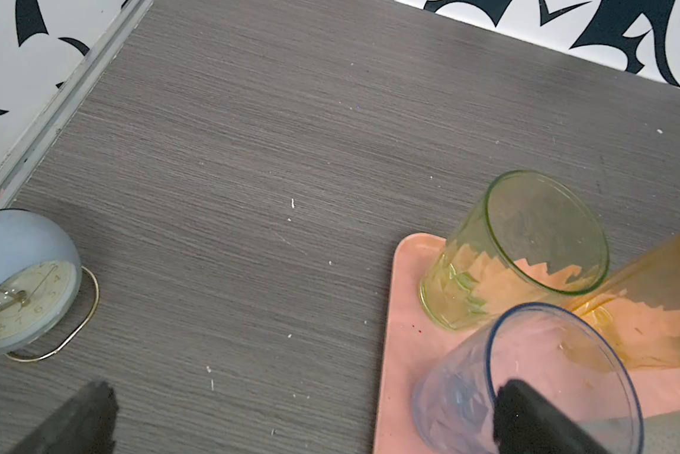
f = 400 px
Distance from the fingertips to the alarm clock: 9.3 inches.
